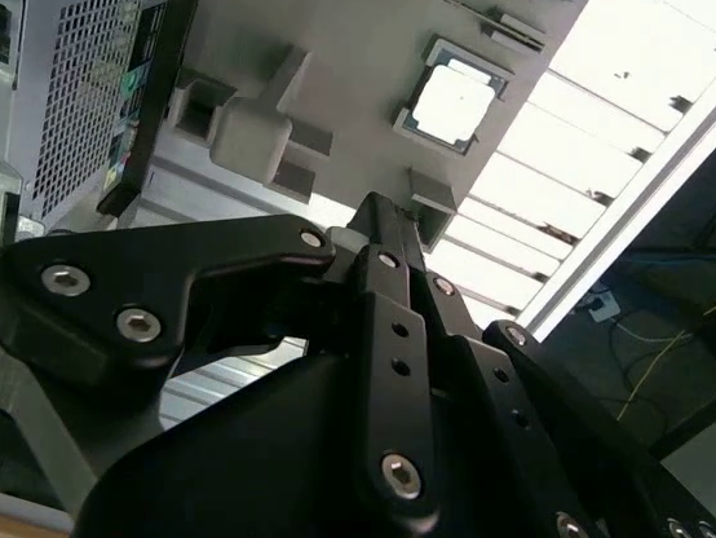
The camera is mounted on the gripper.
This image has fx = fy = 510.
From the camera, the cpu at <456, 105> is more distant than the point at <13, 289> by 259 millimeters.
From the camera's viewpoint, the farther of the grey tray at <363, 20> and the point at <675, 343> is the point at <675, 343>.
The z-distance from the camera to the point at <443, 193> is 358 millimeters.
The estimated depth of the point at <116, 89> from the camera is 281 millimeters.
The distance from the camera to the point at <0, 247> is 235 millimeters.
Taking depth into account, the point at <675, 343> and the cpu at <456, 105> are 1503 millimeters apart.
